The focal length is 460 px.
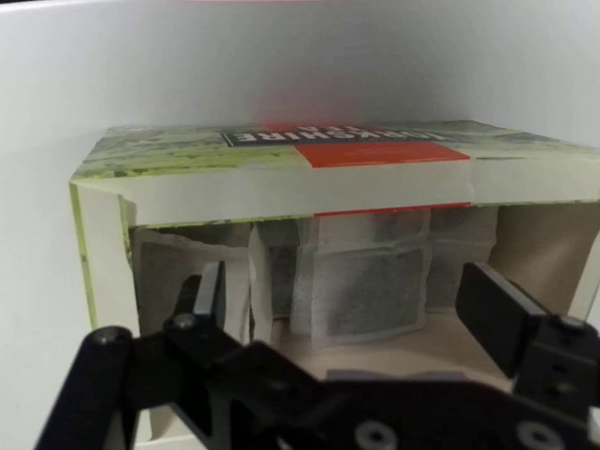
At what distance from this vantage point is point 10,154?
258 mm

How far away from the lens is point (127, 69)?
26.1cm

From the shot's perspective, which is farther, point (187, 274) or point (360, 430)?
point (187, 274)

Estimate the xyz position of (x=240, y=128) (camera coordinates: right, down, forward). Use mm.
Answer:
(-36, -57, 271)

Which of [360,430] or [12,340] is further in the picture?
[12,340]

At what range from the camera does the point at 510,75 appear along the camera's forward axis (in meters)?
0.333

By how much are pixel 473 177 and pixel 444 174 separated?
0.013 meters

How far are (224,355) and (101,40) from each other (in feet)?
0.741

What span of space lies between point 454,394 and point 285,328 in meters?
0.199

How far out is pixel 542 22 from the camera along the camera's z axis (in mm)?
325

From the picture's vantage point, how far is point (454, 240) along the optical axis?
28.5 centimetres

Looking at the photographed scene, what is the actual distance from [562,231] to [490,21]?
0.159m

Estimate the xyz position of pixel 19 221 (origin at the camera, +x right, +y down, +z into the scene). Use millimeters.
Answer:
(-174, -2, 272)

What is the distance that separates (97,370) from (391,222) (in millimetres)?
189

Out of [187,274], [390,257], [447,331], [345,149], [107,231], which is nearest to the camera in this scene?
[107,231]

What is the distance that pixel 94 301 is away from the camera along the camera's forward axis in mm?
164

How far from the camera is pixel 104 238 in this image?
154mm

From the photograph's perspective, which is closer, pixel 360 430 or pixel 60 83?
pixel 360 430

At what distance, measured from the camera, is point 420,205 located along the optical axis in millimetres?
187

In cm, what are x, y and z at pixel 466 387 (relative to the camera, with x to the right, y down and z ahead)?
(3.6, 3.5, 10.2)

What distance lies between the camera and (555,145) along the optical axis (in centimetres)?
22.9

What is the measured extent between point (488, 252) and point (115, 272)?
22.5 cm

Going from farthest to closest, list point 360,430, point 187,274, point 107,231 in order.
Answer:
point 187,274
point 107,231
point 360,430
